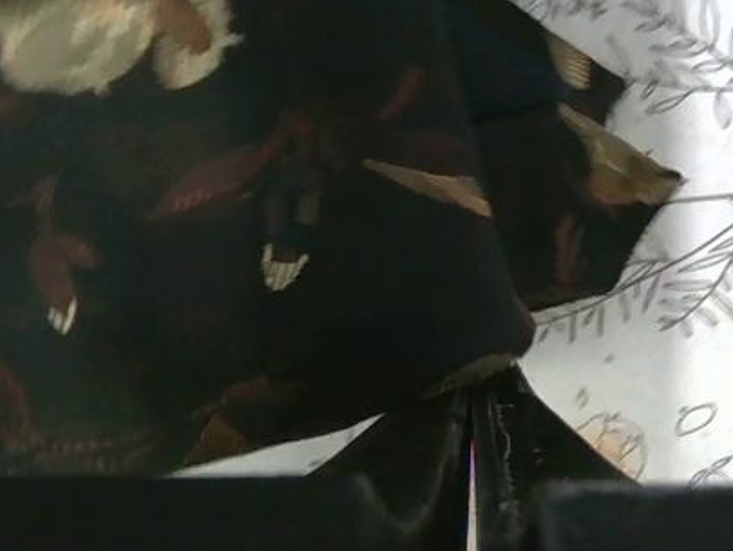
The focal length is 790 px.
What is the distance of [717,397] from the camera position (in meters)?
0.143

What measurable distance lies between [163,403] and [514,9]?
8.4 centimetres

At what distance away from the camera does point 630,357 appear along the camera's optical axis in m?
0.145

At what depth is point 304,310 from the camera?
0.102 meters

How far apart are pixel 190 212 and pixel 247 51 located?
2.1 centimetres

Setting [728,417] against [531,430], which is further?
[728,417]

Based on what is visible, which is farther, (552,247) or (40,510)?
(552,247)

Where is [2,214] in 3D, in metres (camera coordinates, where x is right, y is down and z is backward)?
(-0.043, -0.007, -0.100)

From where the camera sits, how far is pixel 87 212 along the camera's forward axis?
0.327 feet

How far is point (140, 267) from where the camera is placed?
0.329ft

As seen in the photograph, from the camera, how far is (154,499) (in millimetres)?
35

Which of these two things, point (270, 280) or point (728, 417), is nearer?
point (270, 280)

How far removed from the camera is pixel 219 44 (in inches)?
3.81

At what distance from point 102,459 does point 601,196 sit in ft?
0.288

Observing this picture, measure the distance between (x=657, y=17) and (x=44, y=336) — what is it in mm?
111

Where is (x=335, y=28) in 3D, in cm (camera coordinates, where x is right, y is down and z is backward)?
(-0.4, -3.1, -9.8)

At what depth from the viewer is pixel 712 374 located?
5.60 inches
